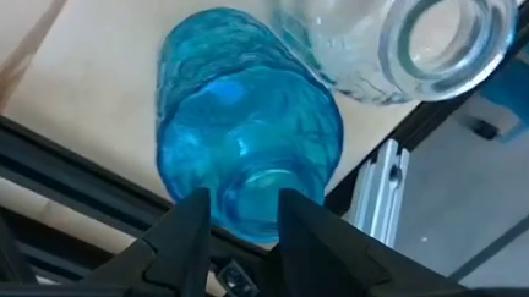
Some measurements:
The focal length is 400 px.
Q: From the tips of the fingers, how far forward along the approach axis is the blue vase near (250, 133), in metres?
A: 0.012 meters.
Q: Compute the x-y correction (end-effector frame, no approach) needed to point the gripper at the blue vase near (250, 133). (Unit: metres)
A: Right 0.001 meters and up 0.017 meters.
